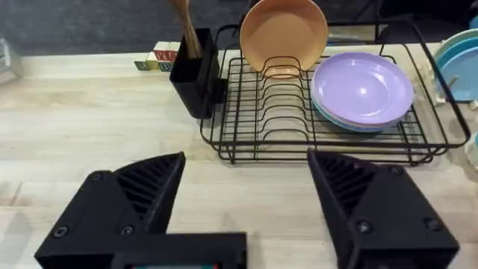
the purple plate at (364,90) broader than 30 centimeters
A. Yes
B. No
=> B
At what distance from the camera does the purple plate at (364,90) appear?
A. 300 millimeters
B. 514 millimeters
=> B
